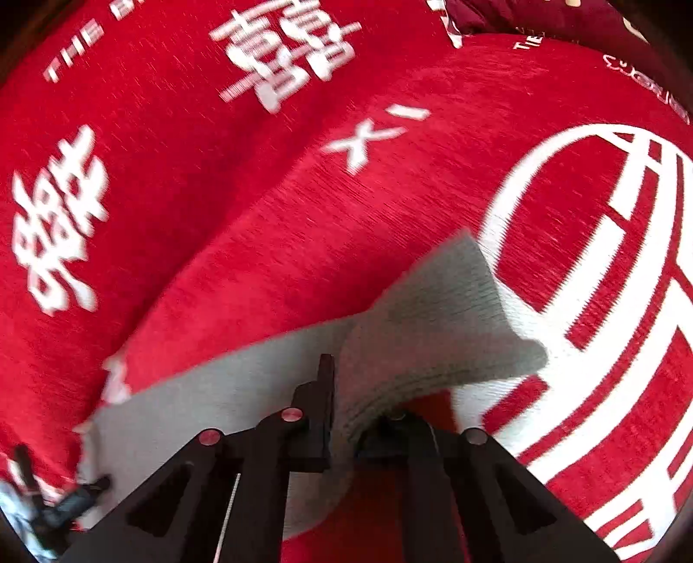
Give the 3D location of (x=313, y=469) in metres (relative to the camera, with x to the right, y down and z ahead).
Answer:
(-0.008, 0.054, 0.071)

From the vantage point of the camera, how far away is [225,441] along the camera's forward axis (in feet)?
0.238

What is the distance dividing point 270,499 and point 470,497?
0.054 m

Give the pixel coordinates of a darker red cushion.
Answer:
[541,17]

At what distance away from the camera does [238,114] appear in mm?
193

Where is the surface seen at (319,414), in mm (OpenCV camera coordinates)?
(-7, 41, 85)

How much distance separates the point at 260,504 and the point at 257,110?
279 millimetres

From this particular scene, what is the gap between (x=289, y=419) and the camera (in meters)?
0.080

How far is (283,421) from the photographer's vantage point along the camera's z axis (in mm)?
78

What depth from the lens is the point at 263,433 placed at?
0.072 metres

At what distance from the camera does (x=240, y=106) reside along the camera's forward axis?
190 millimetres

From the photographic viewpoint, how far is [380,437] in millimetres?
79

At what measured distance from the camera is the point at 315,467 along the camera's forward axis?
0.230 ft
